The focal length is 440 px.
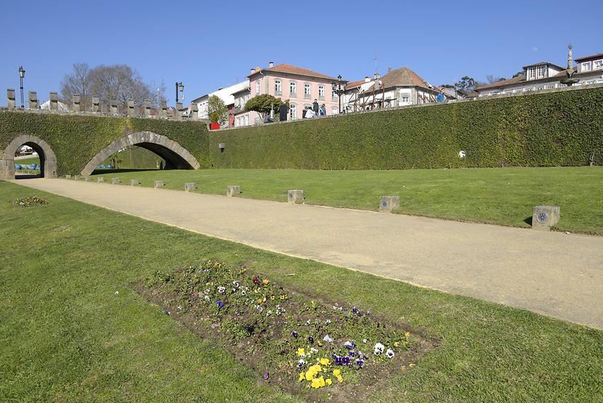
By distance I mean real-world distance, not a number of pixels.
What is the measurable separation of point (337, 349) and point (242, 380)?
2.57 feet

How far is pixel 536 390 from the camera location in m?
2.73

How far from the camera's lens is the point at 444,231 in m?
8.03

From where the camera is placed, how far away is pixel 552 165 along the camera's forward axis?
17.8 meters

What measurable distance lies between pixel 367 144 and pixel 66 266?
2143 centimetres

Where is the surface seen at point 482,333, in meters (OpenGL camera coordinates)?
(1.42, -1.04, -3.45)

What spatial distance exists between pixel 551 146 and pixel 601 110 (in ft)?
7.08

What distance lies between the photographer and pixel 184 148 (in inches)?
1622

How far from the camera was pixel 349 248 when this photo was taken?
6580 mm

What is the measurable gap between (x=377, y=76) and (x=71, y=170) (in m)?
39.7

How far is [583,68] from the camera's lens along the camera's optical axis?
168 feet

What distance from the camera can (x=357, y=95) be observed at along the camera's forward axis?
44.9 metres

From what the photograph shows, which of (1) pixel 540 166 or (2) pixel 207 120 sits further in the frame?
(2) pixel 207 120

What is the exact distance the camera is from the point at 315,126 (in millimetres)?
30081

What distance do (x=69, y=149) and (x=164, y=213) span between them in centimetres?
2812

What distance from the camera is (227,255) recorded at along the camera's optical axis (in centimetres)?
620

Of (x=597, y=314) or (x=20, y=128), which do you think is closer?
(x=597, y=314)

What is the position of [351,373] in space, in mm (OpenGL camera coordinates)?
(358, -1231, -3119)

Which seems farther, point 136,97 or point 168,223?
point 136,97

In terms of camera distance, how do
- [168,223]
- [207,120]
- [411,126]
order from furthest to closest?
[207,120] > [411,126] > [168,223]

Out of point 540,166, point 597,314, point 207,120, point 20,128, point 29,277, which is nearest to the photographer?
point 597,314

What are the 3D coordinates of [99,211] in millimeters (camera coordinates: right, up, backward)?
(-5139, -259, -11036)

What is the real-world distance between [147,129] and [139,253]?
34612 mm
